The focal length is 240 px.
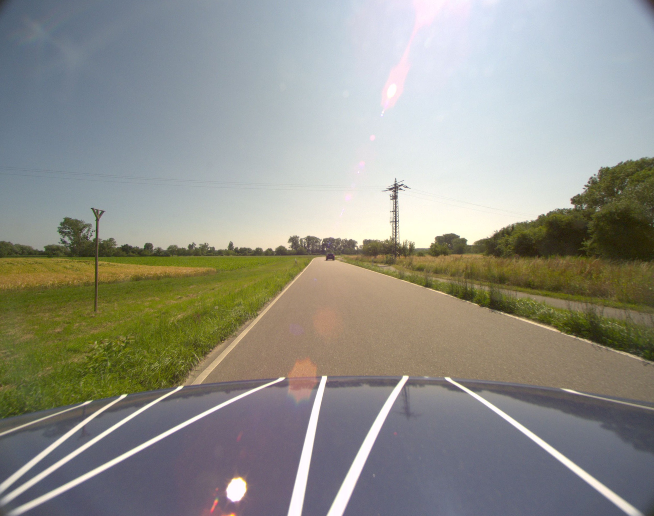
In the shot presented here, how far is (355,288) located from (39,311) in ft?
43.9

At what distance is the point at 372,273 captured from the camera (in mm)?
18659

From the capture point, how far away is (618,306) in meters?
7.25

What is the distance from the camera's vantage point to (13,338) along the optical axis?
6.80 meters

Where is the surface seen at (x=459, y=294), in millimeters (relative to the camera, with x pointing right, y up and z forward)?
(4339, -1177, 7876)

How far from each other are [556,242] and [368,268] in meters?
36.5

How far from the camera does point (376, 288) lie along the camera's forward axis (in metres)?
10.9

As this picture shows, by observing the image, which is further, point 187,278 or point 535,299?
point 187,278

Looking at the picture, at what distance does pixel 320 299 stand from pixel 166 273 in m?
17.8

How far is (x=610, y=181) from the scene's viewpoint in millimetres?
39203

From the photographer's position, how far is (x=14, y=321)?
28.9 feet

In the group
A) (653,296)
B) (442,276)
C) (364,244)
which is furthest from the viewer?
(364,244)

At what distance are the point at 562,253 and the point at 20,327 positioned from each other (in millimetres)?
60076

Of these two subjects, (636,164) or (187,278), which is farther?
(636,164)

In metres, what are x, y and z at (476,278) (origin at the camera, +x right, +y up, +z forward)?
(8.75, -1.19, 14.06)

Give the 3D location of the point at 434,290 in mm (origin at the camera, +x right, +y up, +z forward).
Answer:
(4408, -1324, 9873)

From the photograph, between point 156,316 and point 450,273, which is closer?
point 156,316

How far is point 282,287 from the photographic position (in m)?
10.8

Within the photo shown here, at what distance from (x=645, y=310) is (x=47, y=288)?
26752 mm

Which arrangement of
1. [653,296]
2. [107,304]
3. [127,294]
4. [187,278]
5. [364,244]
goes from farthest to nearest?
[364,244] → [187,278] → [127,294] → [107,304] → [653,296]

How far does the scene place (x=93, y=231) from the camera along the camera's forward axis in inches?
350

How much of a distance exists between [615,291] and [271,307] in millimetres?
10695

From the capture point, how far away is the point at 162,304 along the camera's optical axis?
11.0 meters
